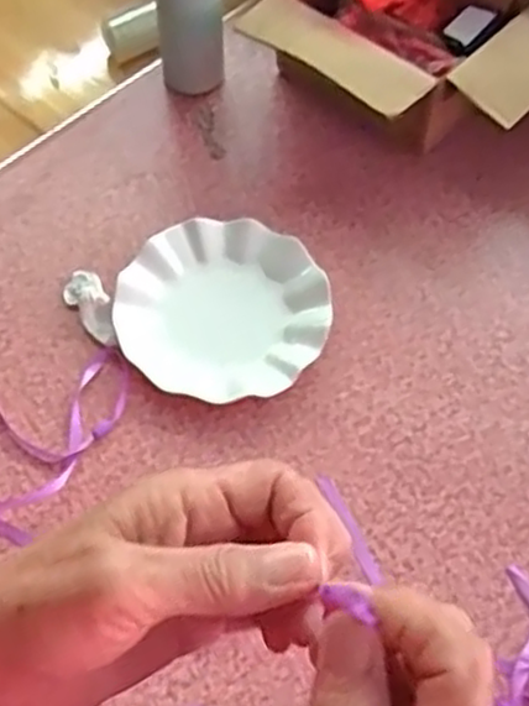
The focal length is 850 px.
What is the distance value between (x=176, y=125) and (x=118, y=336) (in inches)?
10.50

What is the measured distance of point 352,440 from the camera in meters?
0.703

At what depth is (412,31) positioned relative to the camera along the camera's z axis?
2.774 ft

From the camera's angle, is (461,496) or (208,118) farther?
(208,118)

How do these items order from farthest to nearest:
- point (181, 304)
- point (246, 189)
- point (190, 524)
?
point (246, 189)
point (181, 304)
point (190, 524)

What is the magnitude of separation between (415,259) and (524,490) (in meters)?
0.231

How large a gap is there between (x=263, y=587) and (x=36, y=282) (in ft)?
1.843

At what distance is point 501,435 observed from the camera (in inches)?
27.85

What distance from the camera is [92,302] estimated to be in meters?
0.746

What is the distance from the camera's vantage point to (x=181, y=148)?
85.7cm

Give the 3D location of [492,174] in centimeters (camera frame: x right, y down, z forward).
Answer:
(22.3, -17.5, 83.8)

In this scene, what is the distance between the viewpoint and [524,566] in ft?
2.145

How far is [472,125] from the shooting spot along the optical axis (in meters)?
0.857

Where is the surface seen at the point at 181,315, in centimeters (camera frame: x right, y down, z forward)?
(-7.3, -3.3, 74.8)

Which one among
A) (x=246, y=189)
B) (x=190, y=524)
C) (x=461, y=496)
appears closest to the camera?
(x=190, y=524)

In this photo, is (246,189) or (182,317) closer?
(182,317)

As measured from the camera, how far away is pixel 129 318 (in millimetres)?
738

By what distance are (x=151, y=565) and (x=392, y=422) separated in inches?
18.40

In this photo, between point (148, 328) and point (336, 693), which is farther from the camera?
point (148, 328)

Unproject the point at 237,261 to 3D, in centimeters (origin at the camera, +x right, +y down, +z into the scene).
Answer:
(-2.4, -8.3, 77.1)

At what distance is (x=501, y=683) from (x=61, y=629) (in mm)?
437

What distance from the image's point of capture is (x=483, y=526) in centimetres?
67.0

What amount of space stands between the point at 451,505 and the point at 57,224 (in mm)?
441
